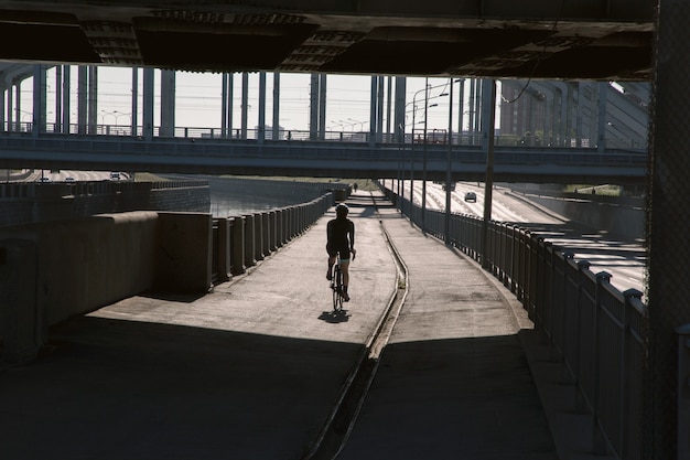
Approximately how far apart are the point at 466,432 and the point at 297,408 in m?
1.93

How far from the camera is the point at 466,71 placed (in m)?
25.6

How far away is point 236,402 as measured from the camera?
12398mm

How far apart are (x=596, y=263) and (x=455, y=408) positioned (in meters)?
36.9

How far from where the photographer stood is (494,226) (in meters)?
33.7

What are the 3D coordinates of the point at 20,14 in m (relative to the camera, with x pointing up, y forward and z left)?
(3.61, 20.48, 5.46)

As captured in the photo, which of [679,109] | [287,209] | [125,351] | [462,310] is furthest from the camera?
[287,209]

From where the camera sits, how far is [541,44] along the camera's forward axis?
843 inches

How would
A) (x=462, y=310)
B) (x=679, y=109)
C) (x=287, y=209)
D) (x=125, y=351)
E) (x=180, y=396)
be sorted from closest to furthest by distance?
1. (x=679, y=109)
2. (x=180, y=396)
3. (x=125, y=351)
4. (x=462, y=310)
5. (x=287, y=209)

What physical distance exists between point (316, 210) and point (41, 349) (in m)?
64.2

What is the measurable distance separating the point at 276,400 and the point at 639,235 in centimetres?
6032

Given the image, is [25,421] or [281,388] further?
[281,388]

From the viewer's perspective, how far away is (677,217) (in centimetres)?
688

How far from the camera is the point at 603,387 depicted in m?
9.21

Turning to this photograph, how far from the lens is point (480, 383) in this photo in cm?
1424

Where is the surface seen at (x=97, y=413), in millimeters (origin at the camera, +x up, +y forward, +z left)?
(-1678, 11172, 2269)

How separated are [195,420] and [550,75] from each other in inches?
685

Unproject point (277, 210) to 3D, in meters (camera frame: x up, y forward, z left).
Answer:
(0.71, 43.34, 2.41)

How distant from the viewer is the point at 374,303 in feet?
81.4

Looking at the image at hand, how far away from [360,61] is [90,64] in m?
5.97

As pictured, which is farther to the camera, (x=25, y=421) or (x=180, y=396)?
(x=180, y=396)

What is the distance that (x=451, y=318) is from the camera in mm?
22500

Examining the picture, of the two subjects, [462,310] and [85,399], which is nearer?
[85,399]
